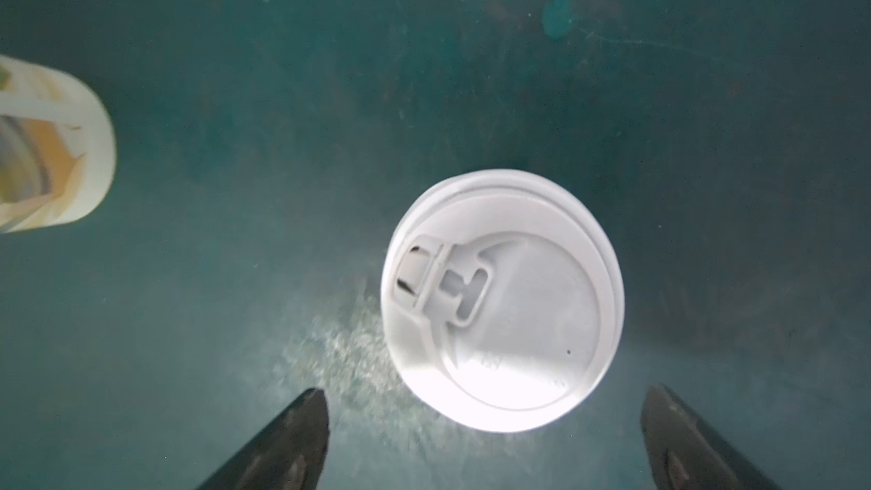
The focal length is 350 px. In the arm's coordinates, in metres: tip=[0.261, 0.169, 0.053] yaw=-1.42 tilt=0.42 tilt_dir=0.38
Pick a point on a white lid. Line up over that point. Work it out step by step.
White lid: at (480, 301)
Spot straight below the gripper: (481, 372)
Offset right in the image ≈ -0.001 m
Offset up in the image ≈ 0.022 m
Image right, in the arm's axes = (cos(yaw), sin(yaw)) = (cos(-1.42), sin(-1.42)) = (0.150, -0.989)
Image up, in the arm's axes = (-sin(yaw), cos(yaw)) = (0.989, 0.150)
Move = offset right × image right + offset up × image up = -0.001 × (0.150, -0.989) + 0.022 × (0.989, 0.150) = (0.022, 0.004) m
New position = tip + move = (0.261, 0.169) + (0.022, 0.004) = (0.283, 0.173) m
Distance to move = √(0.022² + 0.004²) = 0.022 m
Lined up before the move (within 0.02 m)? 0.022 ≥ 0.02, so no
